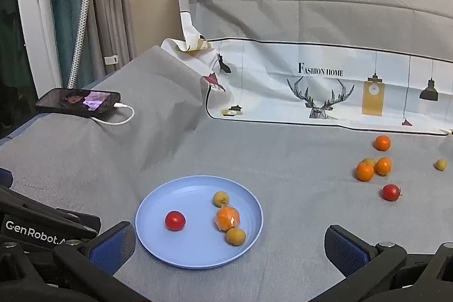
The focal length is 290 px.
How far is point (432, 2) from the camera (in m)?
0.570
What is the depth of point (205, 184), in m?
0.524
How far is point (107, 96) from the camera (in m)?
0.486
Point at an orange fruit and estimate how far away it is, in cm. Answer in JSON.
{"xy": [227, 216], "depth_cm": 43.5}
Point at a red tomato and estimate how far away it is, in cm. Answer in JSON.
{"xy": [175, 221], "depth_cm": 43.7}
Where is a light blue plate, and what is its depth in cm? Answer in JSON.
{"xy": [199, 246], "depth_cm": 42.1}
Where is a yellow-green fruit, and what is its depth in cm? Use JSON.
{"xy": [236, 235], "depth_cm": 41.5}
